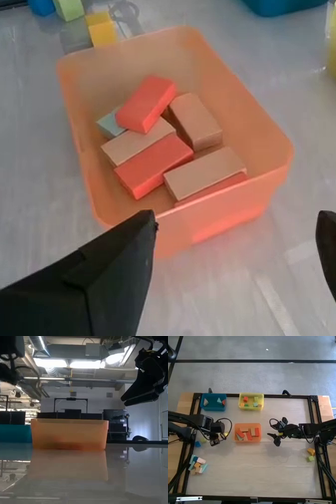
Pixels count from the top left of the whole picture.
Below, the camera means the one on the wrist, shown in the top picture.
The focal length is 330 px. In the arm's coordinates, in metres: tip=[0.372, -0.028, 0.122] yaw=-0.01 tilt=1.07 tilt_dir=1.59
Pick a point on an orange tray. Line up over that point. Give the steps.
Orange tray: pixel (173, 144)
Spot straight below the gripper: (233, 330)
Offset right in the picture ≈ -0.042 m
Offset up in the picture ≈ 0.138 m
Picture right, in the arm's axes = (cos(yaw), sin(yaw)) = (cos(-0.01), sin(-0.01)) = (1.000, -0.010)
Picture up, in the arm's axes = (-sin(yaw), cos(yaw)) = (0.010, 1.000)
Move = offset right × picture right + offset up × picture up = -0.042 × (1.000, -0.010) + 0.138 × (0.010, 1.000) = (-0.041, 0.138) m
Goal = tip + move = (0.372, -0.028) + (-0.041, 0.138) = (0.331, 0.110) m
Length of the move = √((-0.041)² + 0.138²) = 0.144 m
Already lined up (within 0.02 m)? 0.144 ≥ 0.02, so no
